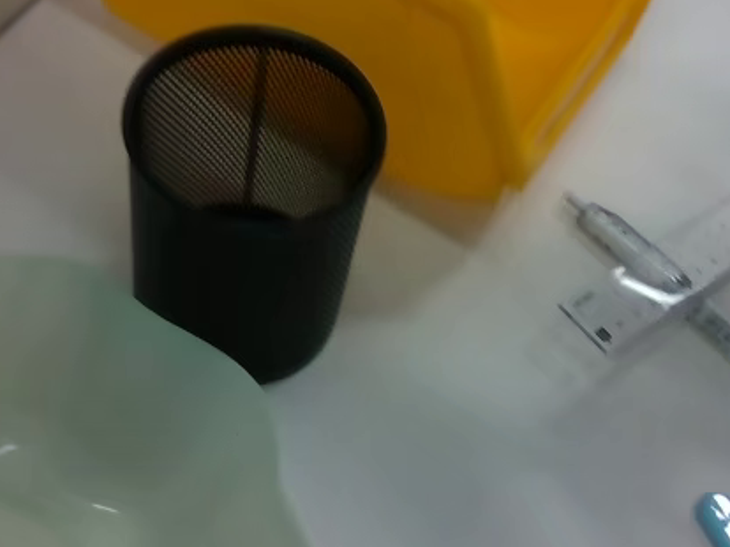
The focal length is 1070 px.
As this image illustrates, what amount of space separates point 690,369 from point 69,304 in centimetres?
24.1

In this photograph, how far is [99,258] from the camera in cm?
41.9

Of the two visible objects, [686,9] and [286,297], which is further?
[686,9]

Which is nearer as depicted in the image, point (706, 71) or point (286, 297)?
point (286, 297)

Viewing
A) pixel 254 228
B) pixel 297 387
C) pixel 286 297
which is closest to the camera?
pixel 254 228

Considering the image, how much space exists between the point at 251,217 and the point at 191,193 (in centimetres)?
3.3

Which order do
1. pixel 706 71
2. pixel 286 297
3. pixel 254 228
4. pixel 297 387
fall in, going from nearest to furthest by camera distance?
pixel 254 228, pixel 286 297, pixel 297 387, pixel 706 71

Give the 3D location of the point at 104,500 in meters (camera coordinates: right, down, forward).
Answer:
(-0.088, 0.077, 0.363)

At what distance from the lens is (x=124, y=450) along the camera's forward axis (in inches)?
14.11

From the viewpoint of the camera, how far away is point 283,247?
1.068ft

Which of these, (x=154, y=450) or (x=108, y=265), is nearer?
(x=154, y=450)

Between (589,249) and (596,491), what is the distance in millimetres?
107

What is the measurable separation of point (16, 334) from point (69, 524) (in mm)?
67

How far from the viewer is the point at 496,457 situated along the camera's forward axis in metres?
0.401

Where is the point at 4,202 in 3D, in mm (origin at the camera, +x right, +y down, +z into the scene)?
(-146, -29, 426)

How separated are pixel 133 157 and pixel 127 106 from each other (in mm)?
20

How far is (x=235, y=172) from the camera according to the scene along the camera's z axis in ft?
1.356

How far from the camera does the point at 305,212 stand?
429 millimetres

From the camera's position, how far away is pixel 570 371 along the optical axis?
1.398 feet

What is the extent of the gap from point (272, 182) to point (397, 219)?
0.062 m

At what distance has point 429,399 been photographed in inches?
16.12

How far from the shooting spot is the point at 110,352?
0.349m

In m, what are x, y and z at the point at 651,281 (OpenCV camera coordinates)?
(0.114, 0.003, 0.444)
